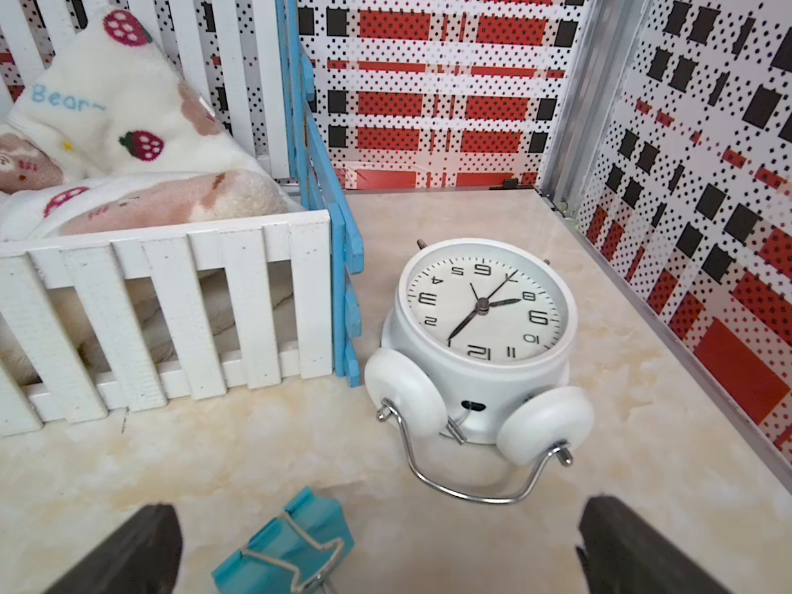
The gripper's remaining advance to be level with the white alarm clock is 4.4 inches.
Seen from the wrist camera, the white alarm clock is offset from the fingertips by 1.8 inches to the right.
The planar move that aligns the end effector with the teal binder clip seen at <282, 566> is 1.4 inches to the left and 3.0 inches down.
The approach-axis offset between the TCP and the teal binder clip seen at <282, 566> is 1.6 inches.
